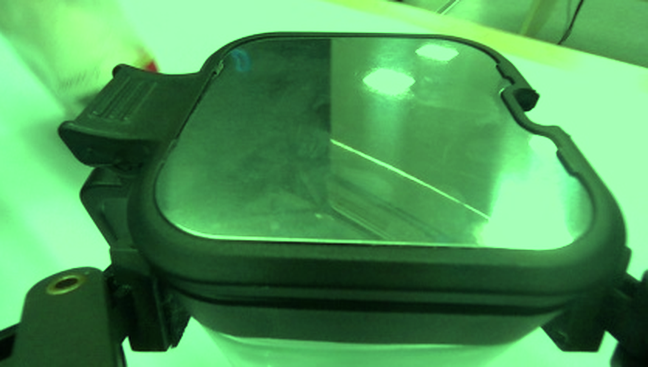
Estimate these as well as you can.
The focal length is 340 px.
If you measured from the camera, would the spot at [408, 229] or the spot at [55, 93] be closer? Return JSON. {"value": "spot at [408, 229]"}
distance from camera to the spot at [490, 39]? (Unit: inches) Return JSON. {"value_in": 14.2}
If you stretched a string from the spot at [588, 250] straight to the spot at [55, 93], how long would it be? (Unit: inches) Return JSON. {"value_in": 10.6}
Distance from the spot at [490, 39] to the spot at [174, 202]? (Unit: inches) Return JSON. {"value_in": 15.5}
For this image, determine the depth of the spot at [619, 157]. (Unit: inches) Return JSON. {"value_in": 8.9}
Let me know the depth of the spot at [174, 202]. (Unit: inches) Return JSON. {"value_in": 2.7}
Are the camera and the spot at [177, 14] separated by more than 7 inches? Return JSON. {"value": true}
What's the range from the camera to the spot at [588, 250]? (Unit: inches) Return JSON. {"value_in": 2.4}
